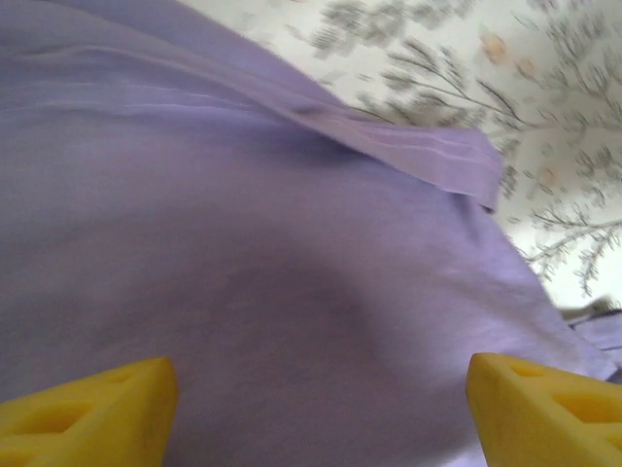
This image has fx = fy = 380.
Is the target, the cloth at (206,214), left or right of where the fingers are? Left
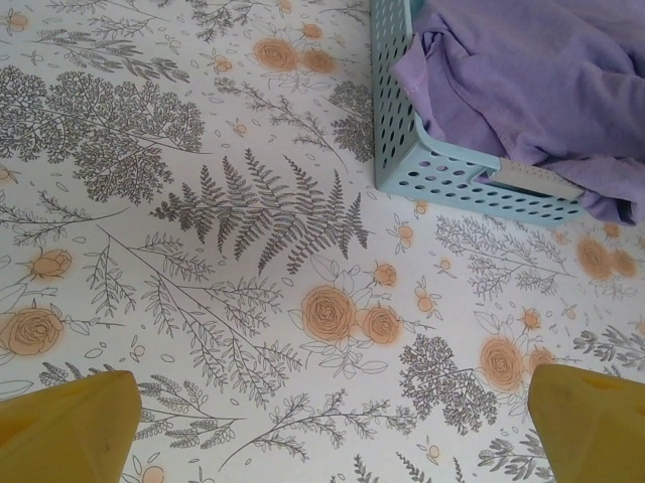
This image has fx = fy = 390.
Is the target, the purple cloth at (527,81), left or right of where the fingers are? Right
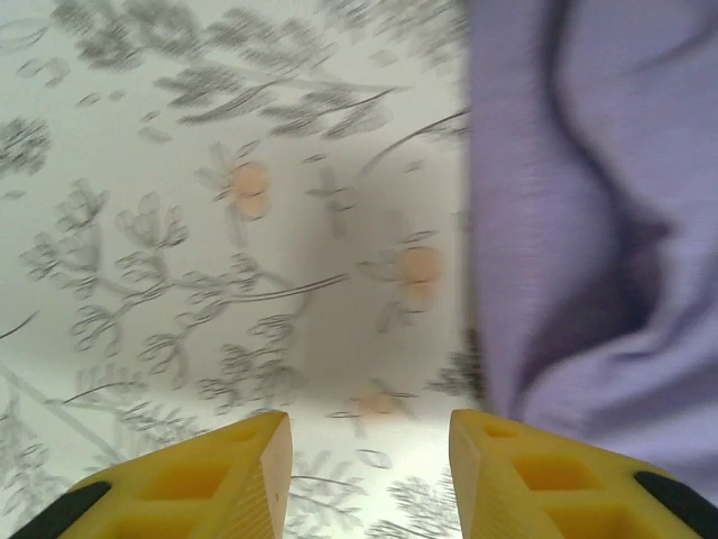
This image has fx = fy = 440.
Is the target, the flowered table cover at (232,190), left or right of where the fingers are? Left
